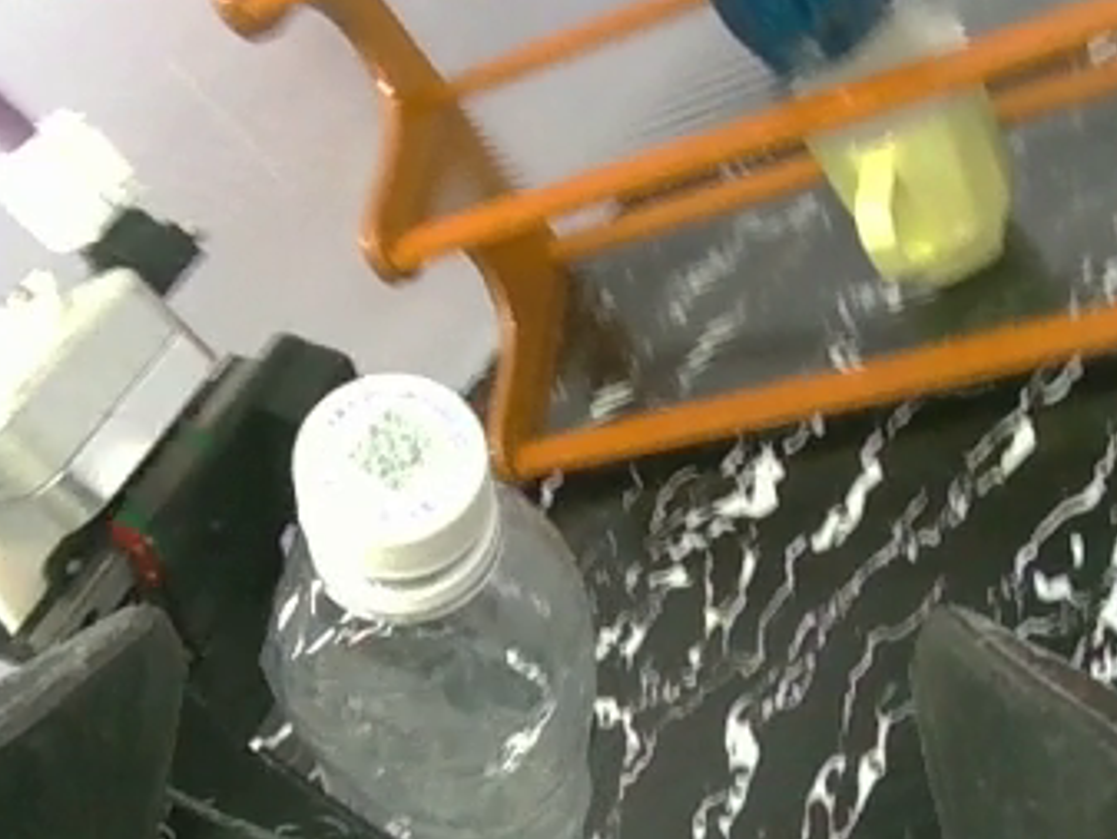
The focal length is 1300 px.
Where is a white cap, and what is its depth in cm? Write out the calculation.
Location: (392, 479)
Opposite edges: (371, 376), (420, 619)
Size in pixels = sqrt((420 - 371)^2 + (619 - 376)^2) = 248 px
True size: about 4.0 cm
Distance from the camera = focal length * true size / size in pixels = 1300 * 4.0 / 248 = 21.0 cm
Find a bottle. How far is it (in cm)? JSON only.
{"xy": [429, 651], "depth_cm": 21.9}
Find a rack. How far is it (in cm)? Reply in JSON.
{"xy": [585, 396], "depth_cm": 76.7}
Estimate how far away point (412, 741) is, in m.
0.234
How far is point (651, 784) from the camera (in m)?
0.603
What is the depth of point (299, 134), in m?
0.773
